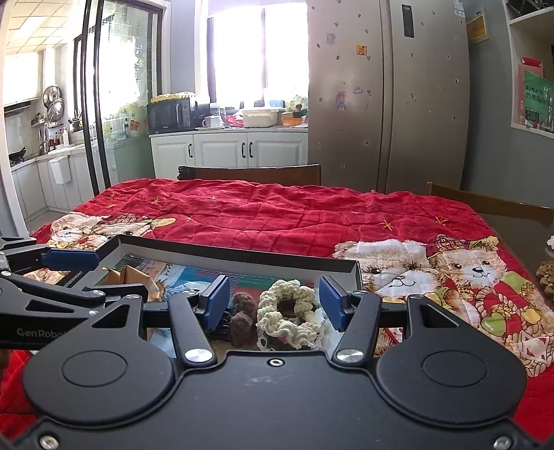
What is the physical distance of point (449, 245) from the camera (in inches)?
13.16

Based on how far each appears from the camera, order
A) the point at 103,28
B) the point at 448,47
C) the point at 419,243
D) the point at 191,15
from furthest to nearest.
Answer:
the point at 191,15
the point at 103,28
the point at 448,47
the point at 419,243

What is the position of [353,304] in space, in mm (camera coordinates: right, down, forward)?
(31, 34, 94)

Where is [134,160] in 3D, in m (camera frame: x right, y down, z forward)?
(-1.235, -0.507, 1.984)

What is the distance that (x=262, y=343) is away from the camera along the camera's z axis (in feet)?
0.628

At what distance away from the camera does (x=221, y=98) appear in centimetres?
216.1

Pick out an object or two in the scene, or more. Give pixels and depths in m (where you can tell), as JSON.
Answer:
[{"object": "cream knitted scrunchie", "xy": [291, 312], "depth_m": 0.219}, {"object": "tan snack packet", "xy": [133, 279]}, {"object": "brown fuzzy hair clip", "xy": [242, 318], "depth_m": 0.197}, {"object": "shallow black-rimmed box lid", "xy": [242, 254], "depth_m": 0.287}]

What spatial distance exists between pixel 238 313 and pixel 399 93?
1326 millimetres

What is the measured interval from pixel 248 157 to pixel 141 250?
5.170 ft

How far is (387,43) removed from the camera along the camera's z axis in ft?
3.284

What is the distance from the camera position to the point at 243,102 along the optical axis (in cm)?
210.0

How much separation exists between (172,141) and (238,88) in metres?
0.757

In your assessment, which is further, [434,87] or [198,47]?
[198,47]

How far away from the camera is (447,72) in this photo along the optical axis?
969mm

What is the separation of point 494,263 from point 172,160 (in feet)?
7.021

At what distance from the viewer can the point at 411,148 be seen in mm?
1193

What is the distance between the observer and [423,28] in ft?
2.958

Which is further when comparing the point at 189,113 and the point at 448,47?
the point at 189,113
